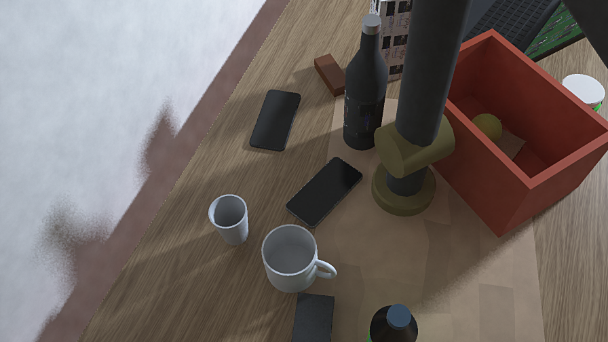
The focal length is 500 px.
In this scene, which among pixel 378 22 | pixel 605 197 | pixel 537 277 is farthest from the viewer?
pixel 605 197

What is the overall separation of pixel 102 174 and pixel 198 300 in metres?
0.29

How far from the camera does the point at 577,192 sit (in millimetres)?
942

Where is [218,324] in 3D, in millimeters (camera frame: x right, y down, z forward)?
(-143, 258, 833)

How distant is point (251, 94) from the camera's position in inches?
43.80

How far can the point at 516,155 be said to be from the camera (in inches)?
38.49

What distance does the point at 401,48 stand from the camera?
1.04m

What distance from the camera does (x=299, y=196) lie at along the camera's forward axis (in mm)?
953

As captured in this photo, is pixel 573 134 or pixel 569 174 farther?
pixel 573 134

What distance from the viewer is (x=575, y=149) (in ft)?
2.92

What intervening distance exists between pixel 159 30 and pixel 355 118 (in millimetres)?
411

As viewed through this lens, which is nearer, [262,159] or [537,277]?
[537,277]

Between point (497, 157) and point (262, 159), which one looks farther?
point (262, 159)

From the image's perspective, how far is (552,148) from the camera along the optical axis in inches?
37.01

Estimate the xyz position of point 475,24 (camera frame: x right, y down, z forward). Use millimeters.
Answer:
(411, -352, 1190)

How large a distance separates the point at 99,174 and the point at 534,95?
0.81 metres

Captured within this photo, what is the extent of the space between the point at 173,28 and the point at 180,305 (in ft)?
1.76

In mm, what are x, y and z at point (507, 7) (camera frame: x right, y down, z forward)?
(498, -400, 1216)

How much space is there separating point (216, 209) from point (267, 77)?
0.39 metres

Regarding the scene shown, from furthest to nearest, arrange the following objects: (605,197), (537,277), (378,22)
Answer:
(605,197) > (537,277) > (378,22)

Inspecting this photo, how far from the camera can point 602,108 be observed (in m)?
1.05

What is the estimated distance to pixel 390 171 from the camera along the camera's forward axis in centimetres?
84.2

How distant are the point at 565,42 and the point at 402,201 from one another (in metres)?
0.45
